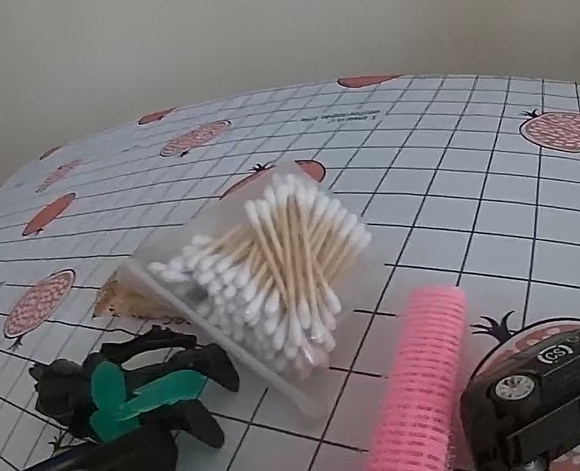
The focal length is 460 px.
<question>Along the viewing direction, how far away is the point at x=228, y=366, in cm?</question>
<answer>15.9 centimetres</answer>
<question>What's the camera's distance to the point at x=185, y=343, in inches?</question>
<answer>6.8 inches</answer>
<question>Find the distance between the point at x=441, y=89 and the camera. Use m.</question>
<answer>0.367 metres</answer>
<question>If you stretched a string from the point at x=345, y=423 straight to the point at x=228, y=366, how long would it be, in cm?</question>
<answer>4.7 centimetres</answer>
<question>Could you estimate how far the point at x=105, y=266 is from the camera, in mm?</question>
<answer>293 millimetres</answer>
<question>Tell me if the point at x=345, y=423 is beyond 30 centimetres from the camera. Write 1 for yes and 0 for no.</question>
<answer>0</answer>
